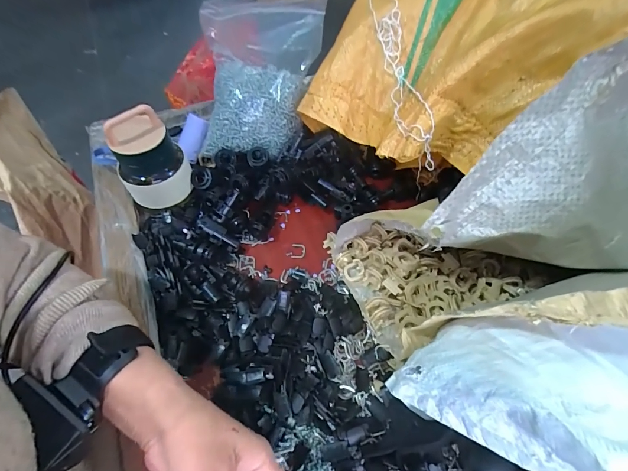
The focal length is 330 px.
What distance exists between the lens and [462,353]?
0.817 ft

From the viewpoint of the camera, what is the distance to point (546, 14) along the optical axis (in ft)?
0.93

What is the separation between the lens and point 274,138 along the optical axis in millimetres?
434

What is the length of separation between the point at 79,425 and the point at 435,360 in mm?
257

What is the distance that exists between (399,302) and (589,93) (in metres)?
0.23

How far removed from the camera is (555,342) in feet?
0.80

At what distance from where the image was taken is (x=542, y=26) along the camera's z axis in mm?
287

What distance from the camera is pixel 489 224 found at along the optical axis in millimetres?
258

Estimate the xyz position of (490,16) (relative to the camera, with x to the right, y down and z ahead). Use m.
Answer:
(0.182, -0.226, 0.341)

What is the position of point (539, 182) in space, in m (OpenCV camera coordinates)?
(0.160, -0.037, 0.233)

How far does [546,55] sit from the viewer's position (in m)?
0.30

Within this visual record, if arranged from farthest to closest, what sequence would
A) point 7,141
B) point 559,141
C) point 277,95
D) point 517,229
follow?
point 7,141 > point 277,95 > point 517,229 > point 559,141

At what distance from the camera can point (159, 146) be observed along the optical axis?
1.141ft

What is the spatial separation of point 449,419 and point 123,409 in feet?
0.77

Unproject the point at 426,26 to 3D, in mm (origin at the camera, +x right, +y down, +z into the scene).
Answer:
(122, -227, 358)

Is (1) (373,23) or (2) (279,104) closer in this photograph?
(1) (373,23)

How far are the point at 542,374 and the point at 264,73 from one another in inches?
16.40

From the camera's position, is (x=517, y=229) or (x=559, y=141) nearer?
(x=559, y=141)

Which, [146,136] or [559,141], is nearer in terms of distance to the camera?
[559,141]

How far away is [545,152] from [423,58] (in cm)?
21.3

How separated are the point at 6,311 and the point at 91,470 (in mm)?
140

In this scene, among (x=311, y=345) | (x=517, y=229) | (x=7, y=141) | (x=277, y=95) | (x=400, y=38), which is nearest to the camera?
(x=517, y=229)

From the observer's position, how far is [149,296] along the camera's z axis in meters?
0.35
